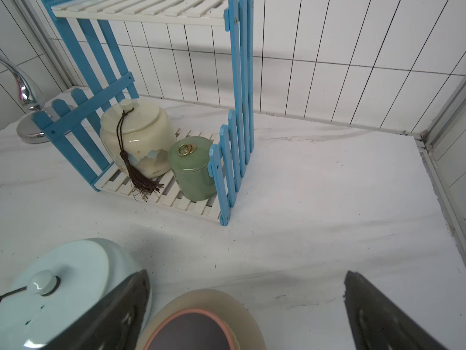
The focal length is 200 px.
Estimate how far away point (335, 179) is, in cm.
43.8
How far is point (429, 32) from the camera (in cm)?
39.7
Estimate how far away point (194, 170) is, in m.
0.33
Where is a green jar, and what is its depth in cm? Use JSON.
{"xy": [190, 151], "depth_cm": 33.6}
